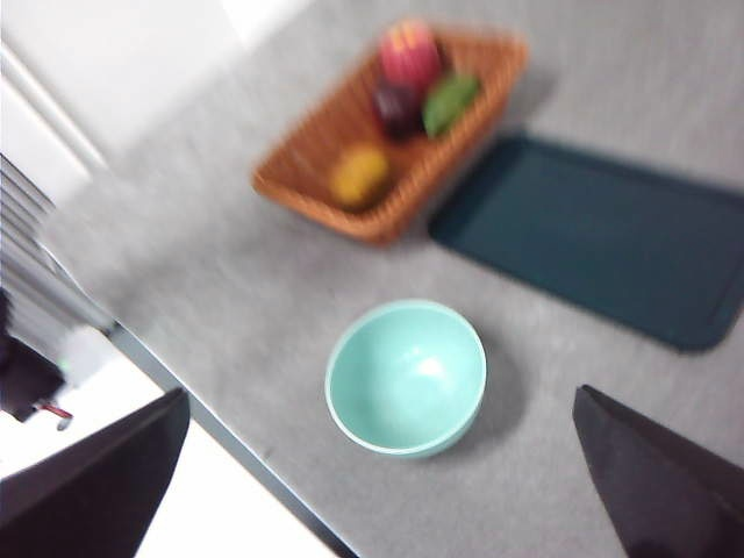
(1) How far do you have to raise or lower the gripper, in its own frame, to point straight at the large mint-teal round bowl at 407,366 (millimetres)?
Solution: 154 mm down.
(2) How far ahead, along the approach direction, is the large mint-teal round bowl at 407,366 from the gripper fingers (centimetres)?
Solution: 27.4 cm.
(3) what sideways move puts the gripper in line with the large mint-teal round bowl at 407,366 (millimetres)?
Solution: 21 mm right.
